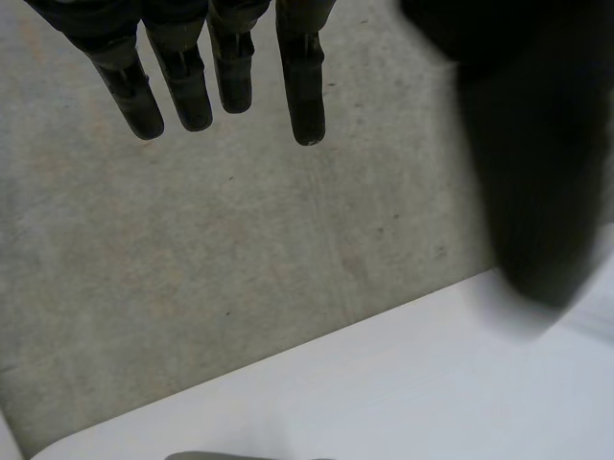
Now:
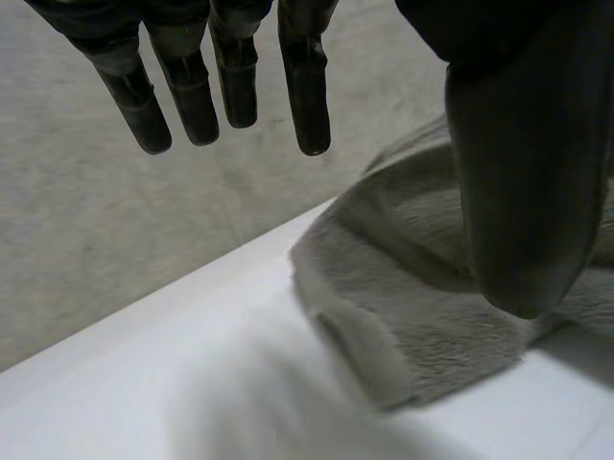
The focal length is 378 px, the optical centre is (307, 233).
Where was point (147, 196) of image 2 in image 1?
[279, 275]
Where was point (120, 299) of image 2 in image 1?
[245, 357]
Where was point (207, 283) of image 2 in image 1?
[320, 363]
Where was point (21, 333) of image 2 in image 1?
[171, 373]
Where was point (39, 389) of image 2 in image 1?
[188, 435]
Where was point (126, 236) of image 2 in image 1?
[258, 306]
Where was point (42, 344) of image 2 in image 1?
[184, 384]
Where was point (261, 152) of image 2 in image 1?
[380, 243]
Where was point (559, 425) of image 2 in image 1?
out of view
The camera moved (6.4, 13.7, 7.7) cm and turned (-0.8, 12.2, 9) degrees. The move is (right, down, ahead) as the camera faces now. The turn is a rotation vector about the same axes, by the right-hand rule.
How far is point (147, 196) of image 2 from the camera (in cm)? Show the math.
Match in image 1: (279, 275)
Lens distortion: small
With the camera's turn undone = (279, 275) rotated by (0.8, -12.2, -9) degrees = (203, 282)
Shift in y = 282 - 196 = 86 px
Pixels from centre = 282 - 233 = 49 px
Depth = (focal length × move down - pixels from centre × move ahead) / shift = (378 × 13.7 - 49 × 7.7) / 86 = (5178.6 - 377.3) / 86 = 4801.3 / 86 = 55.8 cm
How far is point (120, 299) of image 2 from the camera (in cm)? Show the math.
Match in image 1: (245, 357)
Lens distortion: small
With the camera's turn undone = (245, 357) rotated by (0.8, -12.2, -9) degrees = (180, 373)
Shift in y = 373 - 299 = 74 px
Pixels from centre = 373 - 233 = 140 px
Depth = (focal length × move down - pixels from centre × move ahead) / shift = (378 × 13.7 - 140 × 7.7) / 74 = (5178.6 - 1078) / 74 = 4100.6 / 74 = 55.4 cm
